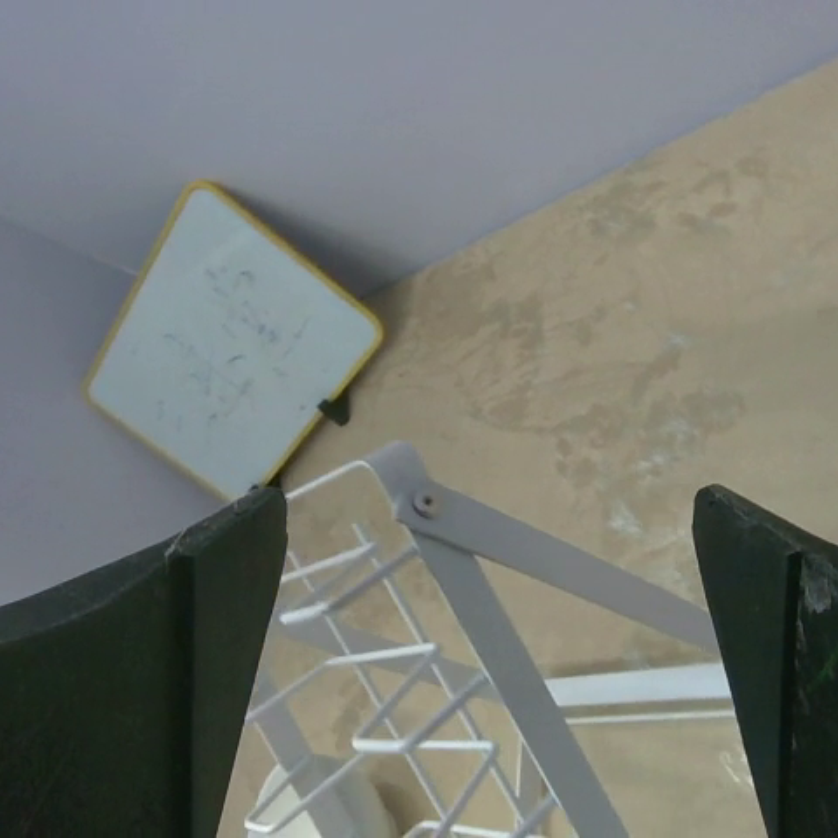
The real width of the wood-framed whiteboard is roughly 211mm.
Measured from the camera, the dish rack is 171mm away.
